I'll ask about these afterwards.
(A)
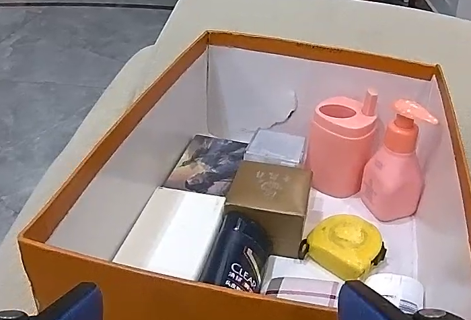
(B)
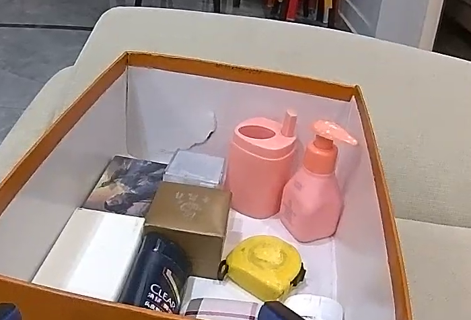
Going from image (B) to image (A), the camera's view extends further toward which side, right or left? Left.
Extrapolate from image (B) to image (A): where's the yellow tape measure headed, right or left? Right.
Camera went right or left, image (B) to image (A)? Left.
